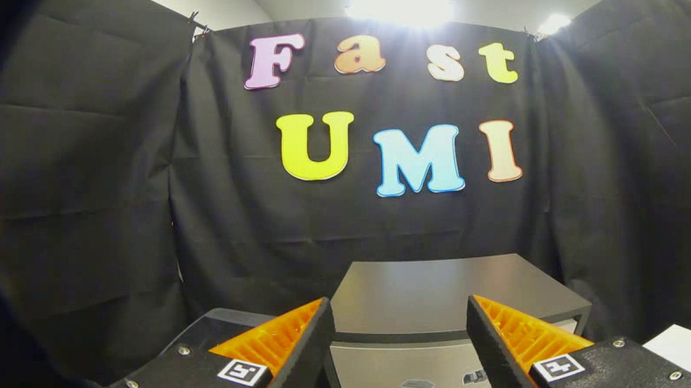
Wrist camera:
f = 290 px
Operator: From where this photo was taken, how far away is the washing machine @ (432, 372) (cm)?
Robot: roughly 30.1cm
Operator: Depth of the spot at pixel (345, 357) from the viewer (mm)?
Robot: roughly 316mm
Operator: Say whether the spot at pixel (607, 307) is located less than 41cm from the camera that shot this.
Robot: no
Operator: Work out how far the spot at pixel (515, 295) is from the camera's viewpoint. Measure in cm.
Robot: roughly 32.7cm
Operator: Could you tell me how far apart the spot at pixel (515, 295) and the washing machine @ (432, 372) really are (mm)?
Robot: roughly 173mm
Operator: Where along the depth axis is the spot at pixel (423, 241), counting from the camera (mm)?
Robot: roughly 1093mm
